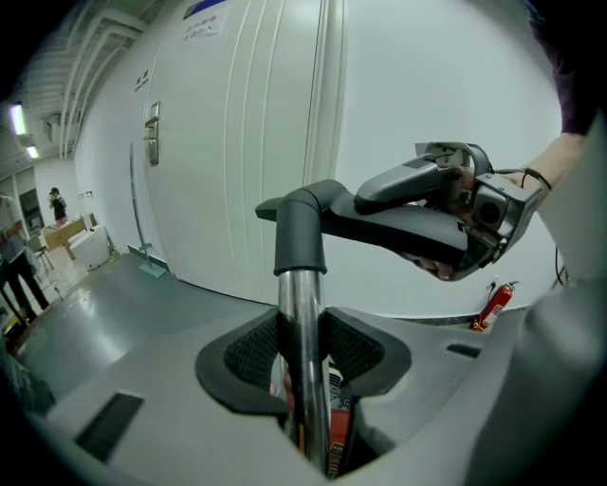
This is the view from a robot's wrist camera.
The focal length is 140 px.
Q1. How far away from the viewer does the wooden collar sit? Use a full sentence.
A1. I'd need a view that shows the wooden collar, and this one doesn't.

Q2. What's the z-distance of the dark grey collar from the camera? Use a full sentence.
A2. From the lens, the dark grey collar is about 0.103 meters away.

